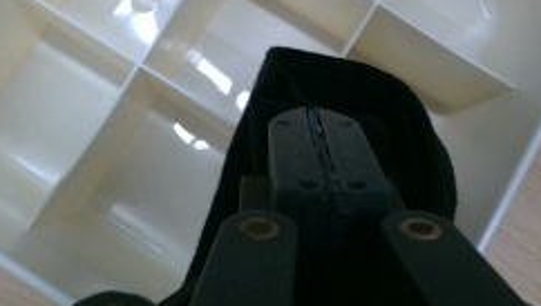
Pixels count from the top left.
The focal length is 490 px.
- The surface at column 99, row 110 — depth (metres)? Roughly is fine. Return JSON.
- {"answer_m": 0.21}
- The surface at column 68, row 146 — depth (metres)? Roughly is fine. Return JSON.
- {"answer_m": 0.20}
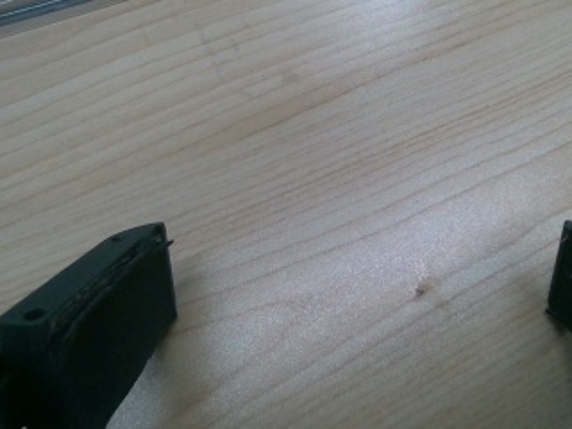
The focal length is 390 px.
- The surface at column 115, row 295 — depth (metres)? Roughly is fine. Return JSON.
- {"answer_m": 0.07}
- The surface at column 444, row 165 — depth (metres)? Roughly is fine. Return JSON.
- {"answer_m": 0.11}
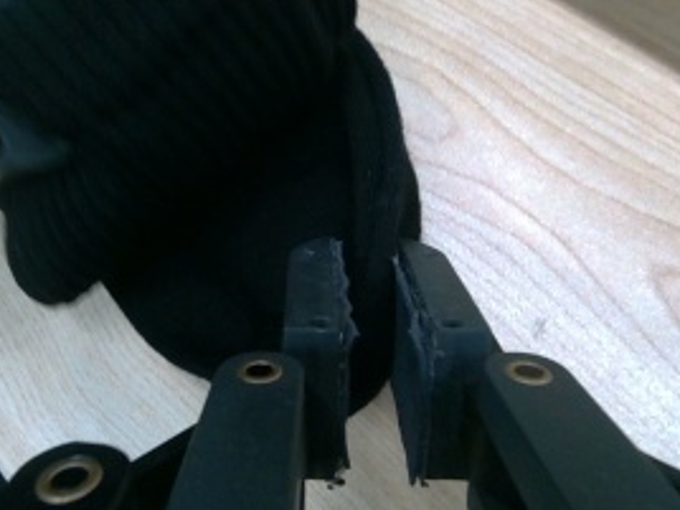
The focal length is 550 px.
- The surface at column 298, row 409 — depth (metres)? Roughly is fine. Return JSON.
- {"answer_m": 0.06}
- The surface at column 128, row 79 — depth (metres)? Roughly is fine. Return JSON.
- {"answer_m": 0.08}
